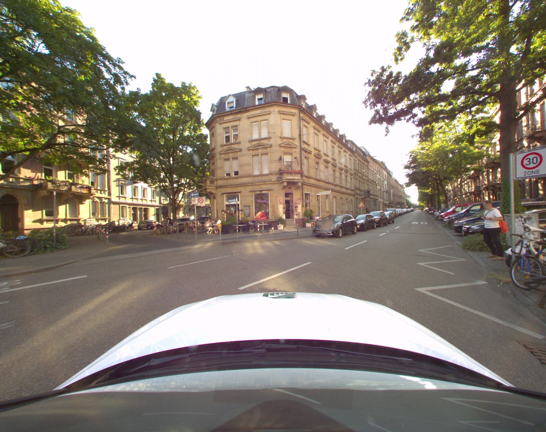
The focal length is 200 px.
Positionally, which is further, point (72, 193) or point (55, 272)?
point (72, 193)

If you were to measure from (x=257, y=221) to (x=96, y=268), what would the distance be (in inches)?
557

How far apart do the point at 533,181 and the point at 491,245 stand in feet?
87.4

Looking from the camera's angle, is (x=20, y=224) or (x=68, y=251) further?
(x=20, y=224)

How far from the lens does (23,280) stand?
5.78m

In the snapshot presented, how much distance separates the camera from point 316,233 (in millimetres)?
13431

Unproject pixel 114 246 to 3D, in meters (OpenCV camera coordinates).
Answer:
(-9.67, 1.84, 12.19)

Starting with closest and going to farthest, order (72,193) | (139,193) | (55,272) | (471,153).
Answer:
(55,272), (471,153), (72,193), (139,193)

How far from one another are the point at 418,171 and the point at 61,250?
35908 millimetres

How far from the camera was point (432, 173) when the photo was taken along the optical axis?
2595 centimetres

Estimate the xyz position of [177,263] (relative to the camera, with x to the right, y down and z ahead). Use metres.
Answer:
(-3.45, 1.68, 7.12)

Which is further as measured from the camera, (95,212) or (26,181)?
(95,212)

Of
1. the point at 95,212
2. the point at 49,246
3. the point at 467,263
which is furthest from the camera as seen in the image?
the point at 95,212

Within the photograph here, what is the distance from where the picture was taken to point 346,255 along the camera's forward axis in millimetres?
7392

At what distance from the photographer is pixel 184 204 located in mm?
50179

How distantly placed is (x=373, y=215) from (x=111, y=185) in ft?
110

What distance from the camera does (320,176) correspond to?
25429mm

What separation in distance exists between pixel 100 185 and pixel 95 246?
66.4 ft

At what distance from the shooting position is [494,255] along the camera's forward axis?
631 cm

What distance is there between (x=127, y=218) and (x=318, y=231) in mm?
31278

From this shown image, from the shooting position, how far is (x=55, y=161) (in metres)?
16.2

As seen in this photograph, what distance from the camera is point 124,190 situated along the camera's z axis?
30921 millimetres

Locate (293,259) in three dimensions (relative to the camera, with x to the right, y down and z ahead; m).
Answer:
(0.55, 1.50, 6.88)
